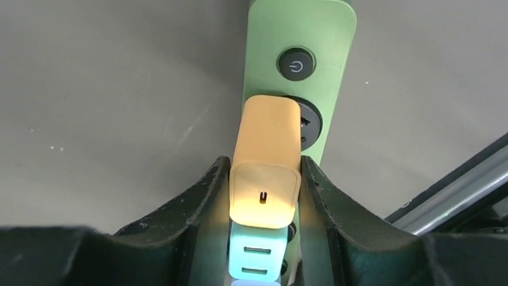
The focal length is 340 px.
[request] To back off from the green power strip near column 290, row 17, should the gripper slide right or left? Return JSON.
[reply] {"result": "left"}
[request] Given a maximum fingertip travel of 8.5 cm, is the teal USB plug near column 256, row 247 out of reach of the gripper? Return JSON.
[reply] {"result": false}
[request] with the green power strip near column 290, row 17 as reference, is the teal USB plug near column 256, row 247 up or down in the image
Return JSON.
[reply] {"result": "down"}
[request] Direction in the image for moving the yellow-orange plug near column 266, row 176 to the teal USB plug near column 256, row 247? Answer up or down. Return JSON.
[reply] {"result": "down"}
